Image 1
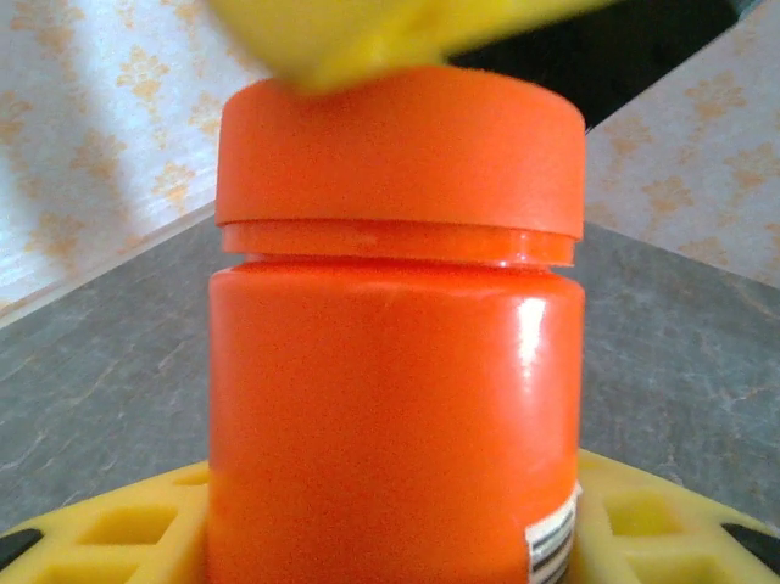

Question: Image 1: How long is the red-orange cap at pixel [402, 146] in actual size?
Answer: 4.7 centimeters

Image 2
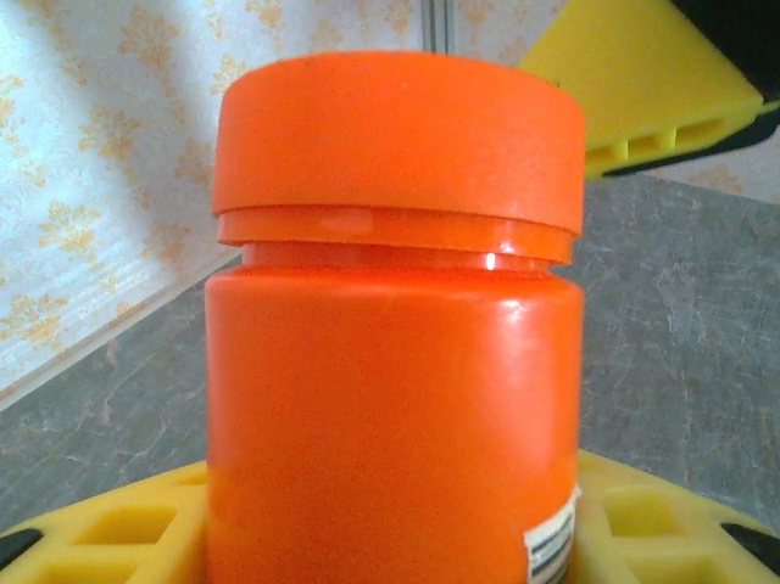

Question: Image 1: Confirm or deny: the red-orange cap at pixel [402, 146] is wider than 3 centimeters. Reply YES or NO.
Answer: NO

